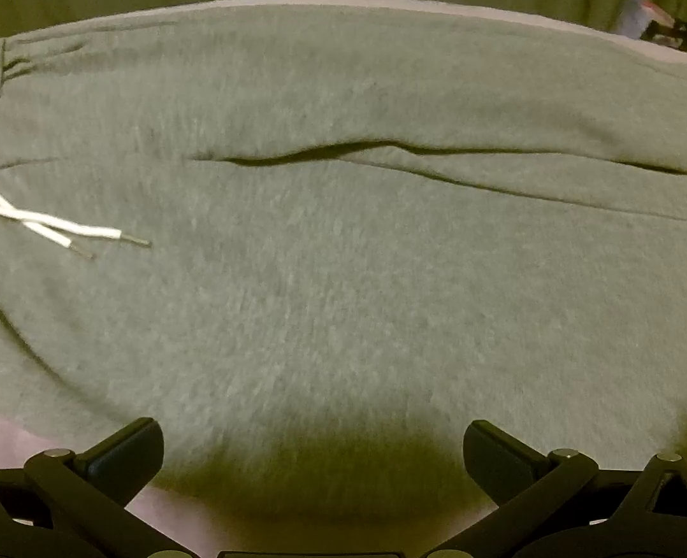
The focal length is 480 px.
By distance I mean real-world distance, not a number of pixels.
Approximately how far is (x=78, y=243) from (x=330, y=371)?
194 mm

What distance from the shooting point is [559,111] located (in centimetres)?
35.8

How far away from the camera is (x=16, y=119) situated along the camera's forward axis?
0.341 meters

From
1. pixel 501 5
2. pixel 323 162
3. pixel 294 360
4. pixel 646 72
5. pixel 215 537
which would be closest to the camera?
pixel 215 537

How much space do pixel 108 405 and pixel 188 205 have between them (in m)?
0.143

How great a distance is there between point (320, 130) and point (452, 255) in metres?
0.125

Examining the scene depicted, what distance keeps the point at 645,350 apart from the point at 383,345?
0.199 meters

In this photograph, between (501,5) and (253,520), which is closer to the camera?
(253,520)

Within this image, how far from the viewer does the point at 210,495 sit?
0.727 ft

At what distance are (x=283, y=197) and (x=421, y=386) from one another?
5.84 inches

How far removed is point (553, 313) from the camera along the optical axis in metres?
0.299

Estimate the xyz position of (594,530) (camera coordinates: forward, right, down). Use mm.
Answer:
(61, 41, 39)

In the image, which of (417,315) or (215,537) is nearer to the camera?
(215,537)

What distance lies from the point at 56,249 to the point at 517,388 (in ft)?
1.038

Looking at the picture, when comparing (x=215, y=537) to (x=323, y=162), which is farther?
(x=323, y=162)

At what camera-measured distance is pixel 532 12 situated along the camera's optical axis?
45.55 inches

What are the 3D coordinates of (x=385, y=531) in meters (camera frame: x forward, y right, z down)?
(0.222, 0.023, 0.130)

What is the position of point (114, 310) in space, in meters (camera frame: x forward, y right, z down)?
(0.275, -0.144, 0.018)

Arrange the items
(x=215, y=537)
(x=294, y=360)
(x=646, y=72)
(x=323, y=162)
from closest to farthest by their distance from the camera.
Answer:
(x=215, y=537) < (x=294, y=360) < (x=323, y=162) < (x=646, y=72)

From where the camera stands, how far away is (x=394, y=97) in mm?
350

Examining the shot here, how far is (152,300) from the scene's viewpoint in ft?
0.926

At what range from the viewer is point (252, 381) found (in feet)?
0.851

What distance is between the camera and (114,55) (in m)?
0.389
